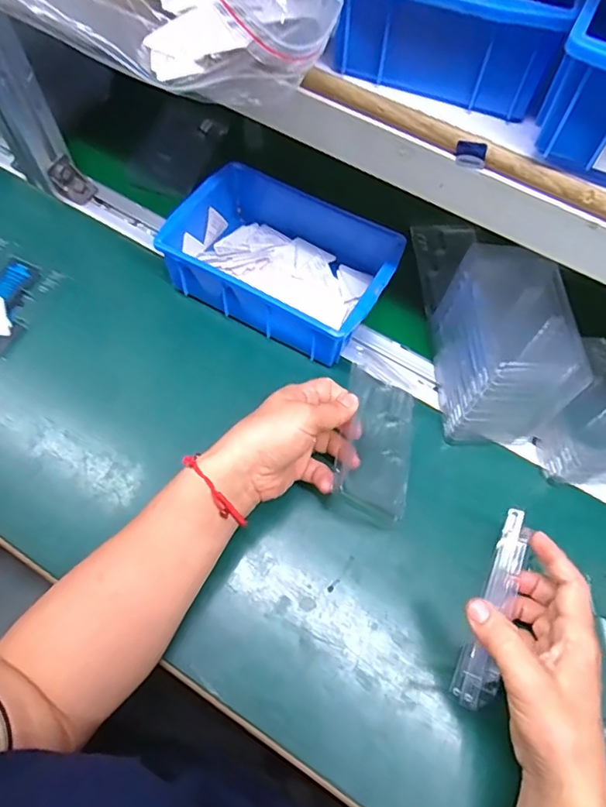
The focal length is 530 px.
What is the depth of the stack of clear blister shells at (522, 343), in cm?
46.2
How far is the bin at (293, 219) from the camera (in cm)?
52.1
